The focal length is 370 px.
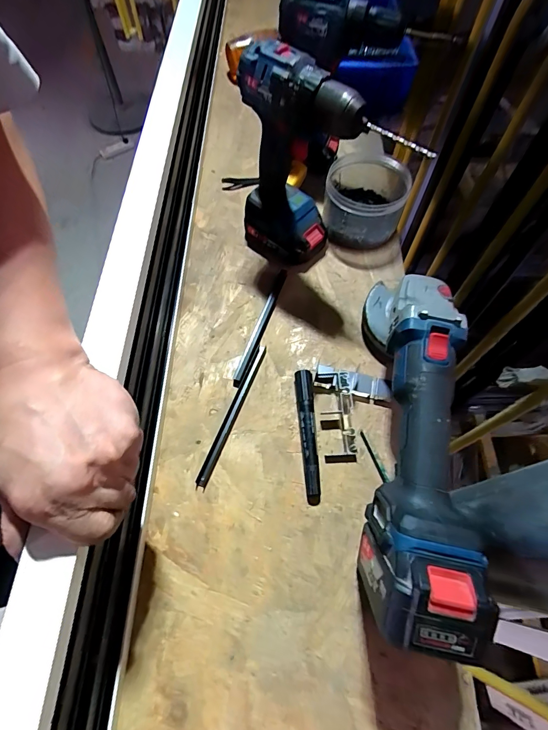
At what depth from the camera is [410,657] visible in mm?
328

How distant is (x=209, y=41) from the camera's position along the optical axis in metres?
0.738

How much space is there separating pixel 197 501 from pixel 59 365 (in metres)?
0.204

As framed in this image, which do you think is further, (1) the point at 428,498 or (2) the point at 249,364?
(2) the point at 249,364

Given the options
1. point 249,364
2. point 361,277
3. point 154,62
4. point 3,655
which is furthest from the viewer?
point 154,62

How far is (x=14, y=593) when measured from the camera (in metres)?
0.233

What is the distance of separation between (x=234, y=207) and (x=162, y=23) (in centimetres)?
94.0

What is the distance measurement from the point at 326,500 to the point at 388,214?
0.373 metres

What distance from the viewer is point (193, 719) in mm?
308

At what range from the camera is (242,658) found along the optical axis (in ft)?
1.069

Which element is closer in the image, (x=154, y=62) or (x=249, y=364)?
(x=249, y=364)

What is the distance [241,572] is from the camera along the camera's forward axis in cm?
35.8

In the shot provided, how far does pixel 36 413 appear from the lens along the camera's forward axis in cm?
23.5

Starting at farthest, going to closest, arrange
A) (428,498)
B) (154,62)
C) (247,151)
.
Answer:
(154,62) > (247,151) > (428,498)

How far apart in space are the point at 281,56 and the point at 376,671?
58.3 cm

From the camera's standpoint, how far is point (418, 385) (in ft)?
1.139

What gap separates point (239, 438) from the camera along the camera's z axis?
418mm

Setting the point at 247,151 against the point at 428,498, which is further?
the point at 247,151

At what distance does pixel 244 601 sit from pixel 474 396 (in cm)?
100.4

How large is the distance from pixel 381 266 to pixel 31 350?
44.7cm

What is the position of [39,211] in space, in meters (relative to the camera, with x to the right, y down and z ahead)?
(-0.183, -0.120, 0.289)

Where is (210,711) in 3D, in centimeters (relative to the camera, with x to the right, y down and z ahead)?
(-5.3, 29.1, 31.1)

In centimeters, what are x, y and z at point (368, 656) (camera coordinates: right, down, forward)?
(8.4, 26.1, 33.0)
